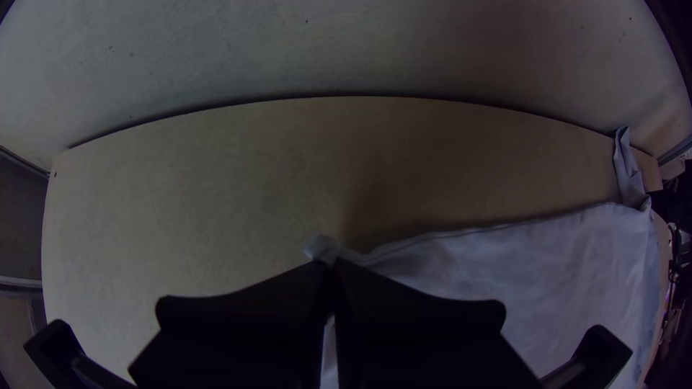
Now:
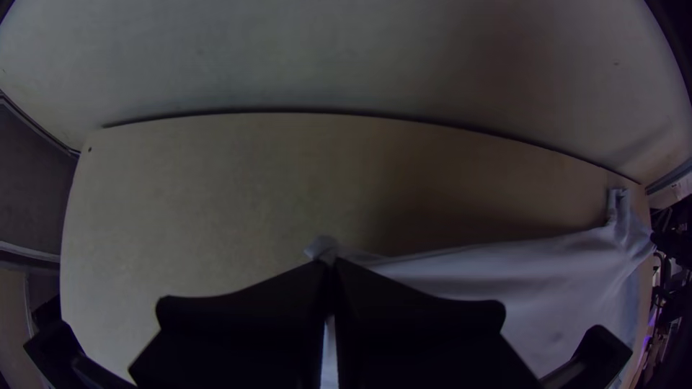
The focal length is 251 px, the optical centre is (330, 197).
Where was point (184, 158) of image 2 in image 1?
[128, 175]
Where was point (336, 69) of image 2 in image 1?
[281, 41]
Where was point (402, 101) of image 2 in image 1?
[377, 71]
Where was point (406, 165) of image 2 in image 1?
[388, 154]
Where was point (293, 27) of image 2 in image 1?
out of view
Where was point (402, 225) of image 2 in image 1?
[387, 236]
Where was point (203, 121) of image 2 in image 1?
[146, 129]
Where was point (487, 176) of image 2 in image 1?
[496, 159]
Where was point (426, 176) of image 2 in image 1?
[417, 166]
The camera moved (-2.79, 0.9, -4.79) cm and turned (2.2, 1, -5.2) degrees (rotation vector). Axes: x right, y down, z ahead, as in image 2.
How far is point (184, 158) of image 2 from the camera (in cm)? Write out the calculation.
Match in image 1: (128, 175)
Lens distortion: too large to triangulate
Estimated depth ≈ 19.3 cm
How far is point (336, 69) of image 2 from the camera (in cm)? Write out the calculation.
Match in image 1: (281, 41)
Lens distortion: too large to triangulate
Estimated depth ≈ 17.8 cm
